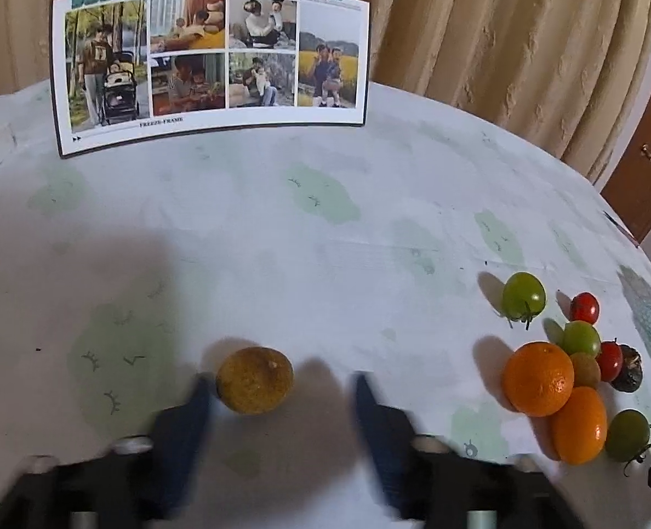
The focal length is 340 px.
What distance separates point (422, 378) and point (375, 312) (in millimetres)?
41

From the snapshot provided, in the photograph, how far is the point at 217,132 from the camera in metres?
0.265

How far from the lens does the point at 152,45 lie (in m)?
0.200

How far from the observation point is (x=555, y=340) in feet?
0.620

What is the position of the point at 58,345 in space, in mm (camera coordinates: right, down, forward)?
(-114, 33, 109)

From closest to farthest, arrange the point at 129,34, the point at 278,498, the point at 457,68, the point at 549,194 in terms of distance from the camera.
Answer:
the point at 278,498 < the point at 129,34 < the point at 549,194 < the point at 457,68

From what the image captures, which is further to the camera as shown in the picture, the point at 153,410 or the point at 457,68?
the point at 457,68

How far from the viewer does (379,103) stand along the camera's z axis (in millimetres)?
389

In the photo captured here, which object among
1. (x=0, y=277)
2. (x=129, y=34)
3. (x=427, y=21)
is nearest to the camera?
(x=0, y=277)

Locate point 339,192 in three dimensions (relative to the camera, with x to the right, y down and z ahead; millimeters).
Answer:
(10, -50, 233)

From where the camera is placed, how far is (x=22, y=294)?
0.118m

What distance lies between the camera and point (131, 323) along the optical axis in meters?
0.128

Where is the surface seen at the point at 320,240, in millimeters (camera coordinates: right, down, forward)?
(-3, -14, 193)

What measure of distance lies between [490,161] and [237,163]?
31.5 centimetres

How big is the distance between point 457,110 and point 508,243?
282 millimetres

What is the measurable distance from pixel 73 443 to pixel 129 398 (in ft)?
0.099

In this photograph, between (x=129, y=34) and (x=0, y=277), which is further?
(x=129, y=34)

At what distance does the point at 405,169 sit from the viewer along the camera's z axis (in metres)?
0.289

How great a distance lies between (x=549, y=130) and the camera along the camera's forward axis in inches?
35.88

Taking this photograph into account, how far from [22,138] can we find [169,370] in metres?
0.306

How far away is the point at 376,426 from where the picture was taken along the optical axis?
0.085 m

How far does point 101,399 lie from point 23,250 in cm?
11.2

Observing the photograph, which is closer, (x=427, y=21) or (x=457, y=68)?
(x=427, y=21)
